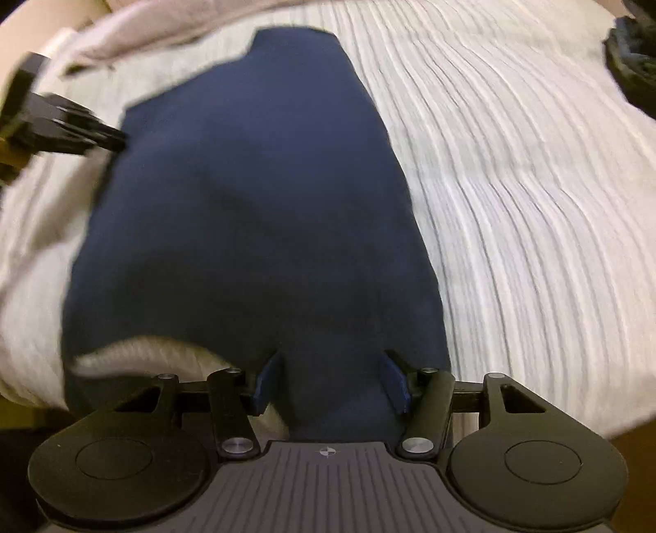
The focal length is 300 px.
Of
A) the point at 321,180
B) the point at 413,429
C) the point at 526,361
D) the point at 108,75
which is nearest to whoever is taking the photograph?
the point at 413,429

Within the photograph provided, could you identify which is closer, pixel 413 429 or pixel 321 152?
pixel 413 429

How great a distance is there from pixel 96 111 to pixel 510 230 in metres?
0.58

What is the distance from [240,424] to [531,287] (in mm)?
168

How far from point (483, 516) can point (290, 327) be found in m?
0.14

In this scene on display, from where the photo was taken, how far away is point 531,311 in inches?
5.77

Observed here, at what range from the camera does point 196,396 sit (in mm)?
82

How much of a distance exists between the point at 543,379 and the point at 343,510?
5.94 inches

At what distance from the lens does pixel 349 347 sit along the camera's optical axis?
0.511 feet

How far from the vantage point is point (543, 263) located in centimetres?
15.3

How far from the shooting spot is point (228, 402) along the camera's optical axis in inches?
3.01

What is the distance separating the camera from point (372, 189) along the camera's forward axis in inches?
7.30

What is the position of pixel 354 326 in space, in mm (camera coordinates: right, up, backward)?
(17, -22, -159)

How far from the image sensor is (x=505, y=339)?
0.482ft

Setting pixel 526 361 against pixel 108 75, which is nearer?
pixel 526 361

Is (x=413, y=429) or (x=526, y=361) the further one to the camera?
(x=526, y=361)

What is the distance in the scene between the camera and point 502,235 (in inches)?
6.58

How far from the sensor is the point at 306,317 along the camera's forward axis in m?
0.16

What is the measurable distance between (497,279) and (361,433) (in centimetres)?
11.4

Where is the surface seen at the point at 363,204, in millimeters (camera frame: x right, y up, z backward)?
(25, 48, -182)

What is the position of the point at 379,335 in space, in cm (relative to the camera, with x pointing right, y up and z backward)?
(3.0, -2.6, -15.6)

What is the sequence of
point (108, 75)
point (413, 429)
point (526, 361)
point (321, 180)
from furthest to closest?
point (108, 75) → point (321, 180) → point (526, 361) → point (413, 429)

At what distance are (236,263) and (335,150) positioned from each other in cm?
10.1
